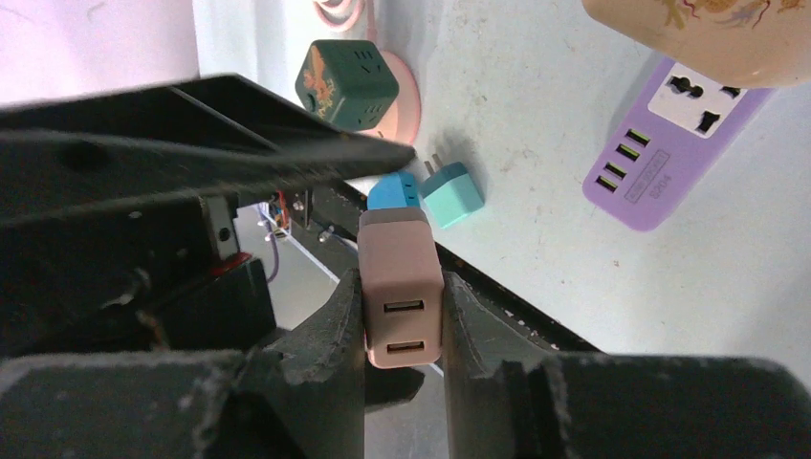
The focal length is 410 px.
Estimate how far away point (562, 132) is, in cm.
28.4
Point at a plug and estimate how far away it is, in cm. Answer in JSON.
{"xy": [451, 196], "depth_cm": 33.7}
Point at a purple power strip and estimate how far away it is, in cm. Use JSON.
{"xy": [637, 188], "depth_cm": 23.2}
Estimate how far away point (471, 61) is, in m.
0.318
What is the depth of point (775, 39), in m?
0.088
